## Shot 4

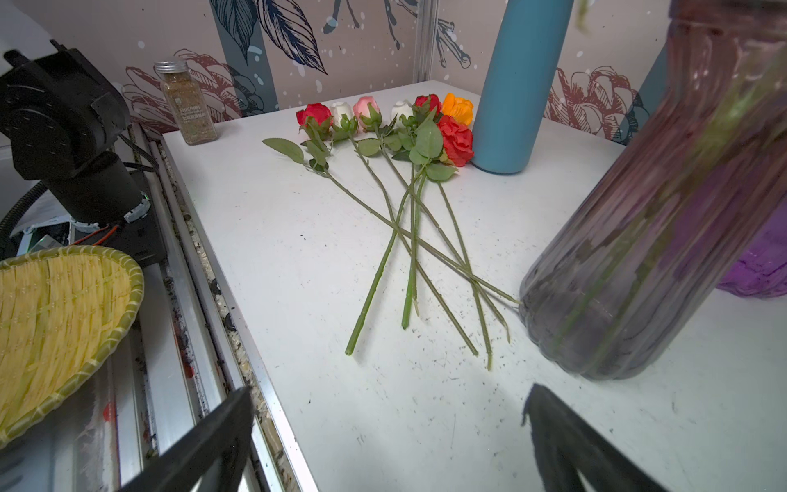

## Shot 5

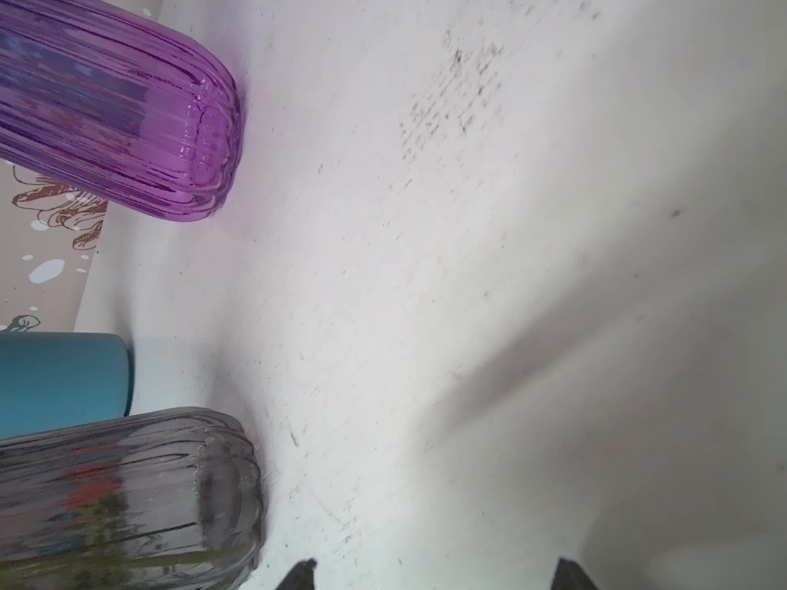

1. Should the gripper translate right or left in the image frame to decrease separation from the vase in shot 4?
Right.
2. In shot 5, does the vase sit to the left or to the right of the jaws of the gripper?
Left.
